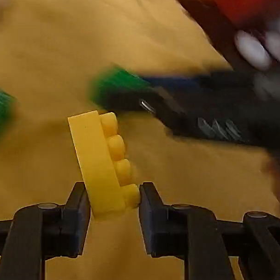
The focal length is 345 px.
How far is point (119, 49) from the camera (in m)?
0.320
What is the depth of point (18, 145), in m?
0.220
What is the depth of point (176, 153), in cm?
29.1
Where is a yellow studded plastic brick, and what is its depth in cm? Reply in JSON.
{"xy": [102, 164], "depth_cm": 14.3}
